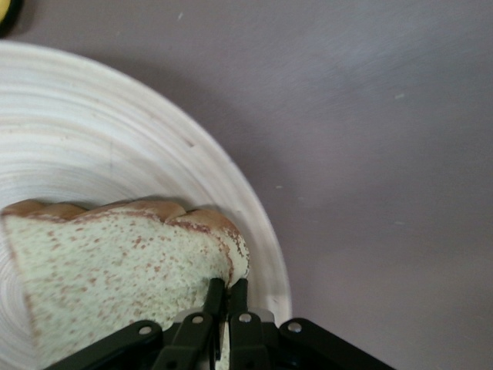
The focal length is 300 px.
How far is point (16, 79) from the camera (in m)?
0.138
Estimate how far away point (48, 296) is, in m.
0.167
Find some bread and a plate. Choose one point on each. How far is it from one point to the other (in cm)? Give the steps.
Bread: pixel (106, 267), depth ~ 16.4 cm
Plate: pixel (91, 139), depth ~ 15.7 cm
Offset across the image ~ 7.0 cm
Depth offset = 16.4 - 15.7 = 0.7 cm
Straight-line distance = sqrt(offset across the image**2 + depth offset**2) = sqrt(7.0**2 + 0.7**2) = 7.0 cm
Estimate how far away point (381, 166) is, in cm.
20.1
